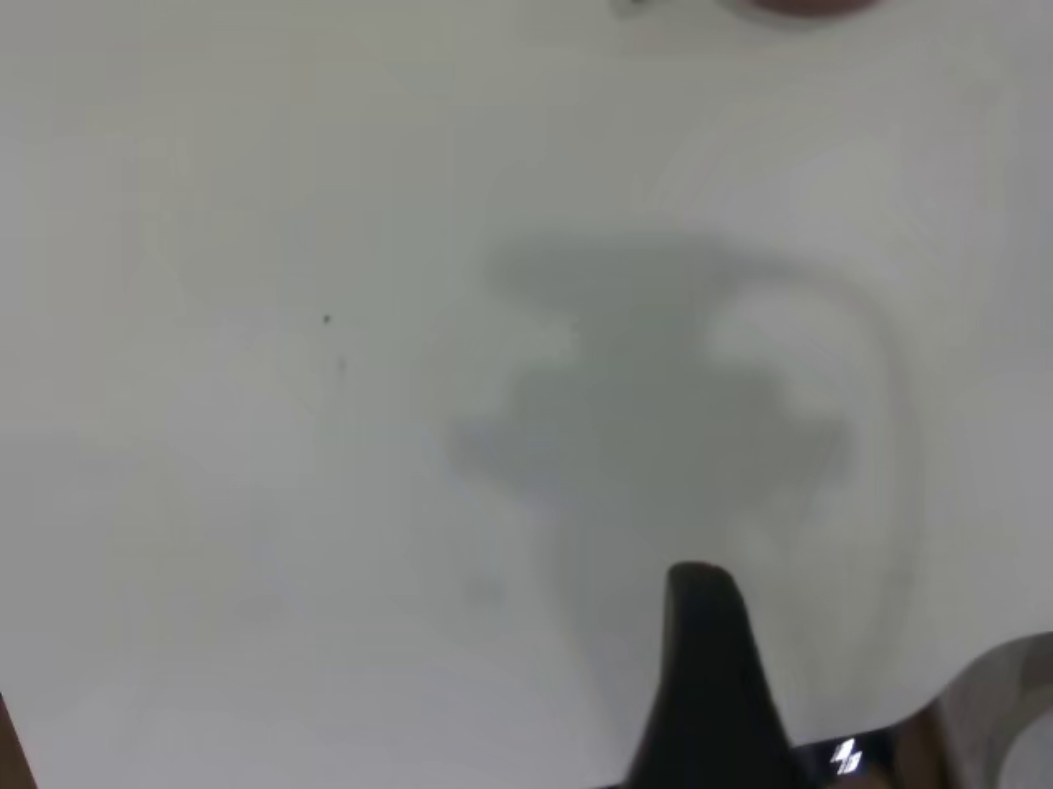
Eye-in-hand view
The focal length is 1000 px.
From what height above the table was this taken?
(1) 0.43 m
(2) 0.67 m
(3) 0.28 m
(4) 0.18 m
(1) 0.43 m
